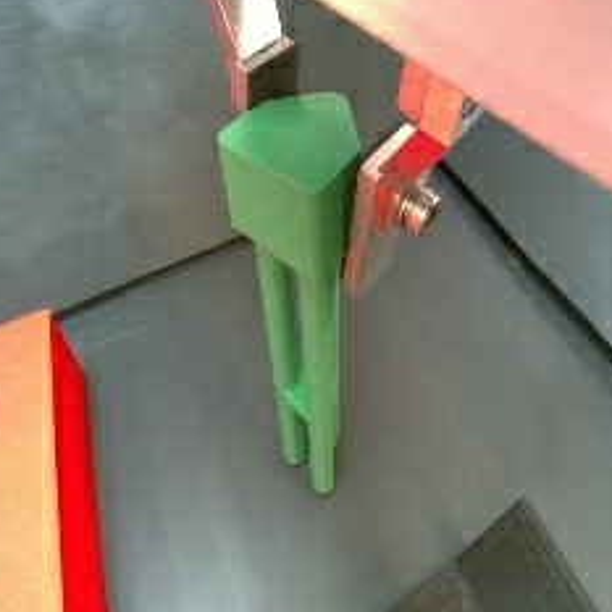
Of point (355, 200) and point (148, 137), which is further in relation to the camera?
point (148, 137)

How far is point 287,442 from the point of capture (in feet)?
0.702

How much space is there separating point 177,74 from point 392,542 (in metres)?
0.259

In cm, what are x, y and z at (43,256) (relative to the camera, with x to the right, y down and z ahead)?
(-17.4, -2.5, 26.2)

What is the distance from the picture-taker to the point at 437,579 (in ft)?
0.652

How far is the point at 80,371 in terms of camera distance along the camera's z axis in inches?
9.65

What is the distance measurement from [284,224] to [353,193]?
0.84 inches

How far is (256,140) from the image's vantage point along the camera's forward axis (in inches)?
4.84

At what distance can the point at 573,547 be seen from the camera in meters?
0.214

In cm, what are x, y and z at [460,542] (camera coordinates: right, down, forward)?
(7.9, 9.1, 21.3)

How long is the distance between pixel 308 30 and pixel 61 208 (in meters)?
0.200

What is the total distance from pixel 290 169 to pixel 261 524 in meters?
0.152

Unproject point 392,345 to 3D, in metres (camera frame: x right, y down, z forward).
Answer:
(0.056, 0.019, 0.271)

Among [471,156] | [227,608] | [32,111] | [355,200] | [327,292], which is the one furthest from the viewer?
[471,156]

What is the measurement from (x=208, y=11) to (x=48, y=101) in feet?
0.381

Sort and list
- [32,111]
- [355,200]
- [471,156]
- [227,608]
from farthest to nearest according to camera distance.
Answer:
[471,156] → [32,111] → [227,608] → [355,200]

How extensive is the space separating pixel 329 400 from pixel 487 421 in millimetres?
126

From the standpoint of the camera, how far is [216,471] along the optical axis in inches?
8.96

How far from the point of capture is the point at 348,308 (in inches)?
11.23

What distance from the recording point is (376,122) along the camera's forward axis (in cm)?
33.4

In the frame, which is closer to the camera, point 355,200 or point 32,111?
point 355,200

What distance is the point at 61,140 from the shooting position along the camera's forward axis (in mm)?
259

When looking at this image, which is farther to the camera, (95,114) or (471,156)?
(471,156)
